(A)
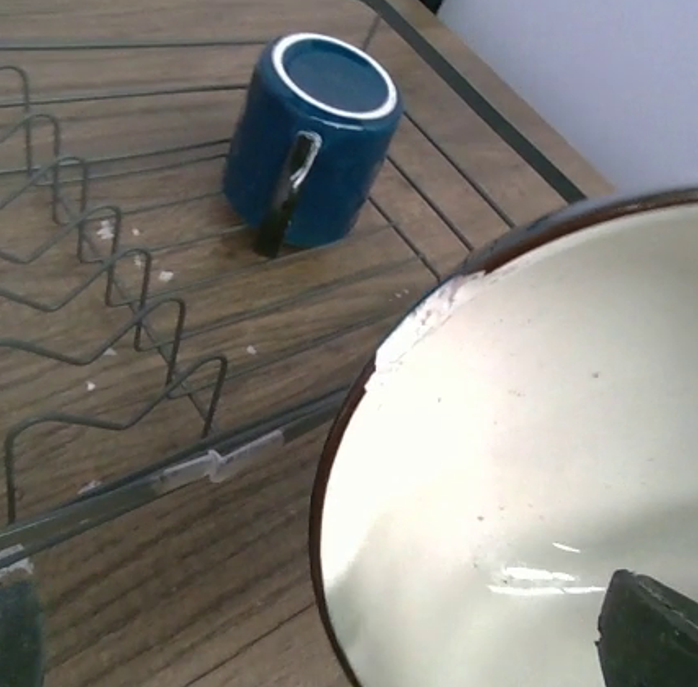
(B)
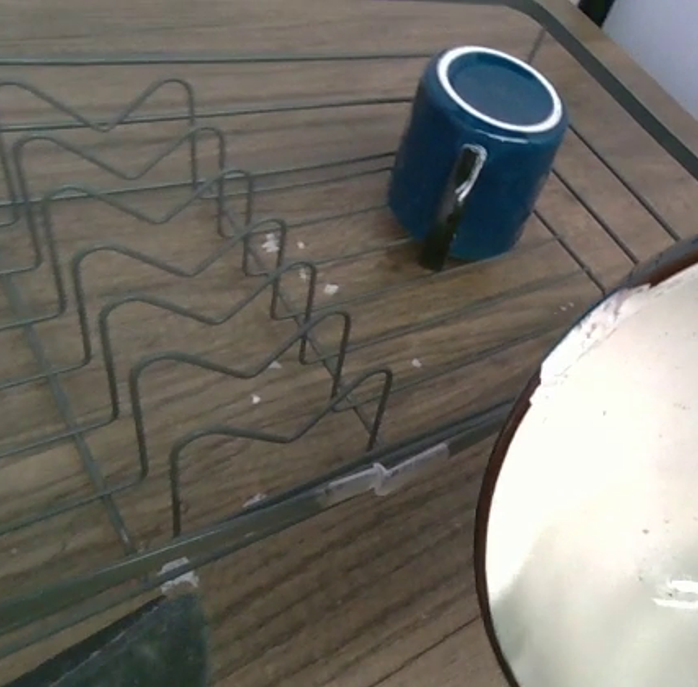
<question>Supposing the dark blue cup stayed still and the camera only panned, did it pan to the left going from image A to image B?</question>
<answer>yes</answer>
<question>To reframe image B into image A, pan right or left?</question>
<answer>right</answer>
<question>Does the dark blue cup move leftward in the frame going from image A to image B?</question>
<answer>no</answer>
